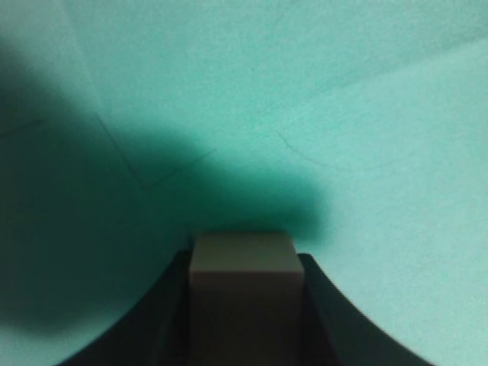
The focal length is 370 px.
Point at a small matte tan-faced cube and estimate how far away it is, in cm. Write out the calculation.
Location: (246, 274)
Edges: (191, 299), (301, 299)
Span in the image = 301 - 191 = 110 px
Actual span ~ 2.9 cm
Distance = focal length * actual span / span in the image = 370 * 2.9 / 110 = 9.8 cm
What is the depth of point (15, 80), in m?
0.113
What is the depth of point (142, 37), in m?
0.113
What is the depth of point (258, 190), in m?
0.124
